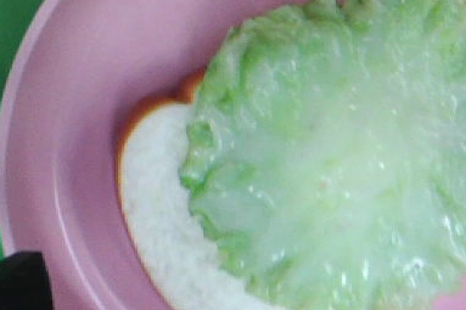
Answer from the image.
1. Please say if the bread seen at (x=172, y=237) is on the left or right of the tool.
The bread seen at (x=172, y=237)? left.
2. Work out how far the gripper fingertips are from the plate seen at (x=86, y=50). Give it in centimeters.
Around 11.0 cm to the plate seen at (x=86, y=50).
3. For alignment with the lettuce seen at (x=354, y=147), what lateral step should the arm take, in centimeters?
Approximately 2.2 cm right.
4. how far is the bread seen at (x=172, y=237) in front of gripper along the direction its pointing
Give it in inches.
Roughly 2.7 in.
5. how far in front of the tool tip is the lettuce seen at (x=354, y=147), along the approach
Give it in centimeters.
It's 7.9 cm.
